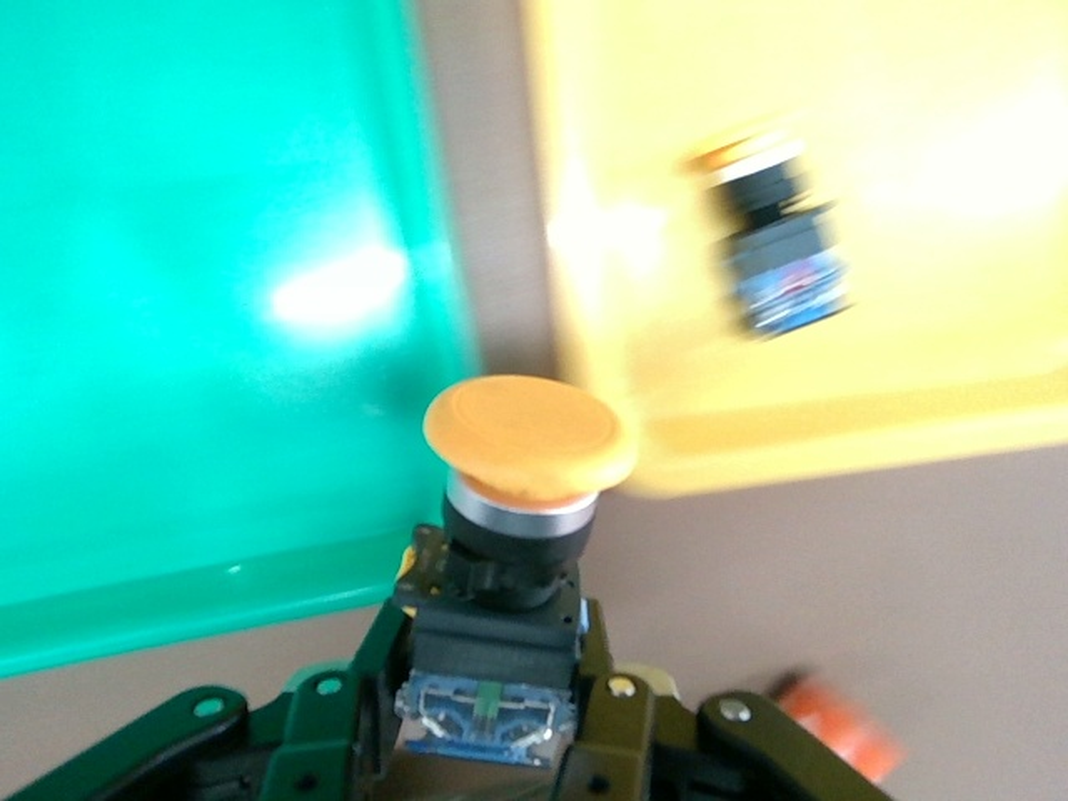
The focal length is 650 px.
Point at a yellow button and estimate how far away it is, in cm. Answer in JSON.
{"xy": [536, 443], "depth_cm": 12.9}
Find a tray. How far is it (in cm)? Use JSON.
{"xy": [925, 109], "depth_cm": 26.4}
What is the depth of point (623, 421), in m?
0.14
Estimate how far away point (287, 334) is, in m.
0.25
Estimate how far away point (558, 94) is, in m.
0.24
